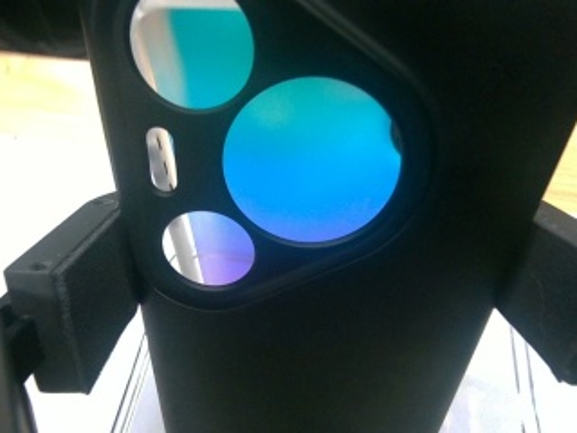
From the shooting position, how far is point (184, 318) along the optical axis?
3.39 inches

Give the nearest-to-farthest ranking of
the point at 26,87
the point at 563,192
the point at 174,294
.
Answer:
the point at 174,294 → the point at 563,192 → the point at 26,87

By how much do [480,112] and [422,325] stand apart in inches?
1.85

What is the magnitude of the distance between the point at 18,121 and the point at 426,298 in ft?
1.023

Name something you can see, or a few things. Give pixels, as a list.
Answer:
- black phone case (350, 217)

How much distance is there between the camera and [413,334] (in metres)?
0.088

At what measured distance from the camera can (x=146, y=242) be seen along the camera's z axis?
0.080m

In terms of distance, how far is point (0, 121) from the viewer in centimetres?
28.0

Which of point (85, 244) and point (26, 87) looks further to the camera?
point (26, 87)

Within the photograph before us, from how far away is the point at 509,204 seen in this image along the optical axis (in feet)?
0.242

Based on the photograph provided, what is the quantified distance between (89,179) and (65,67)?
147 millimetres

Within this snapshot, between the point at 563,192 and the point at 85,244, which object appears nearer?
the point at 85,244

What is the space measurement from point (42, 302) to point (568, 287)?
0.298 ft

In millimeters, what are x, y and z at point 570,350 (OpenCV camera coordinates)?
(50, 24, 70)

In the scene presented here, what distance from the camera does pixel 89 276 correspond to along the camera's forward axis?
70mm

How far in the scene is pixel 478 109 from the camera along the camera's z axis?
6.4 centimetres

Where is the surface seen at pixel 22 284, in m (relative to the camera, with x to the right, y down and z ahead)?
(-0.043, 0.011, 0.062)

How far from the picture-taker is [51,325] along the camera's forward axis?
6.4 centimetres
